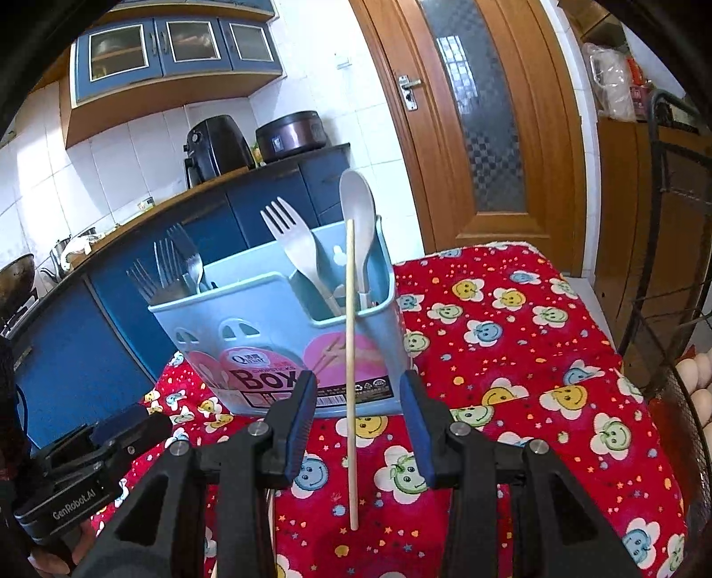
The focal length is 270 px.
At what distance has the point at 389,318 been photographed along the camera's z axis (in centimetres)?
15.5

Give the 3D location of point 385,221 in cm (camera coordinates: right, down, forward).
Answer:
(15.2, -46.9, 140.8)

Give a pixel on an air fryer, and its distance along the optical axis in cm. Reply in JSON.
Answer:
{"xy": [213, 147], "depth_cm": 76.7}

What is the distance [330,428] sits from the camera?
0.193 metres

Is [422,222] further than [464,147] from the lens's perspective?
Yes

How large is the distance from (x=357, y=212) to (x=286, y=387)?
0.427 ft

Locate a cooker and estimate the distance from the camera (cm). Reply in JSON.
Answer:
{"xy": [289, 133], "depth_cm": 98.2}

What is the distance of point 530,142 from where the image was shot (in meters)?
0.839

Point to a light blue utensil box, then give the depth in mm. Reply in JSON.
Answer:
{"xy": [276, 337], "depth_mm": 160}

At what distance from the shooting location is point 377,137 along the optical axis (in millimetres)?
1134

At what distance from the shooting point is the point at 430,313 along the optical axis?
29.3cm

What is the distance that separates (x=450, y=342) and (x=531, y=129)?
46.19 inches

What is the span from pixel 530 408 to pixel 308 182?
3.539 feet

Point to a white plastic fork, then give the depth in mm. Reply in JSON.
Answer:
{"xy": [289, 240], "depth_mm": 187}

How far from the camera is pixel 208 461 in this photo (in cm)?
6.6

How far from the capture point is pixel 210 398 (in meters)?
0.280

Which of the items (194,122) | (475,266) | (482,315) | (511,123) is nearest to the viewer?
(482,315)

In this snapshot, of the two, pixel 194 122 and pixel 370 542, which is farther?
pixel 194 122

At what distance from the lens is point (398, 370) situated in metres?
0.177

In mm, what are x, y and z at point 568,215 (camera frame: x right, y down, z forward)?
(978, -432, 931)

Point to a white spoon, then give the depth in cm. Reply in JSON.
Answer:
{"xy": [356, 200], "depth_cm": 16.1}

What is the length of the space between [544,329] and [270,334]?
238 millimetres
